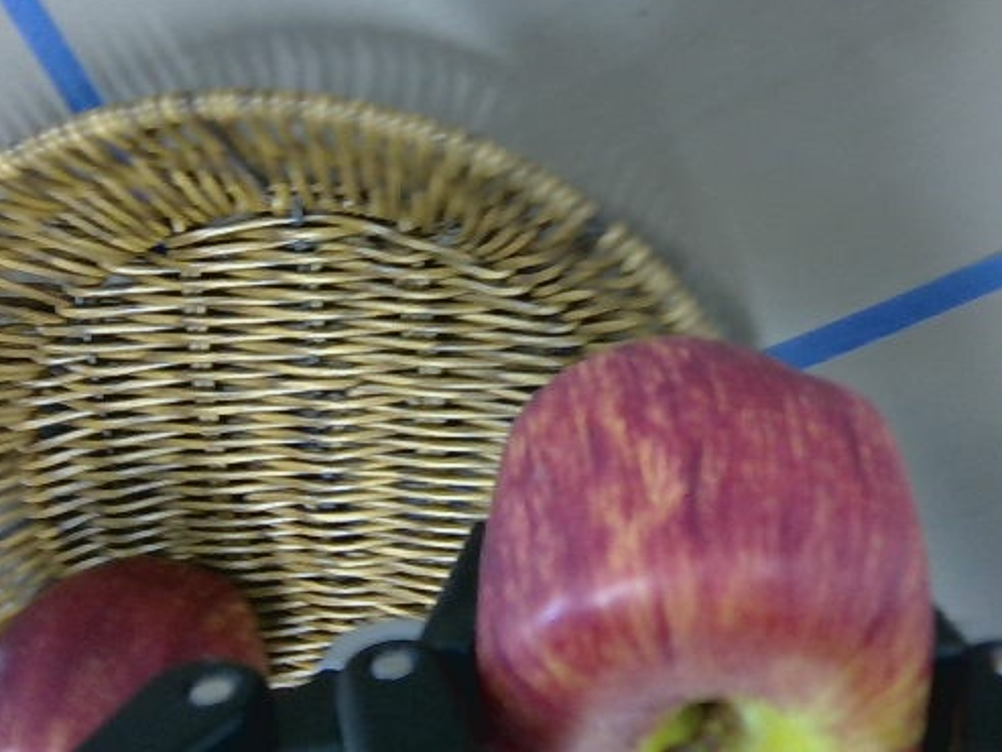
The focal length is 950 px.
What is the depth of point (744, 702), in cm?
11.1
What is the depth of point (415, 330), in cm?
26.8
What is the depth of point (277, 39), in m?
0.253
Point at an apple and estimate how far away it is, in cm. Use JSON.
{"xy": [704, 557], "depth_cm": 10.5}
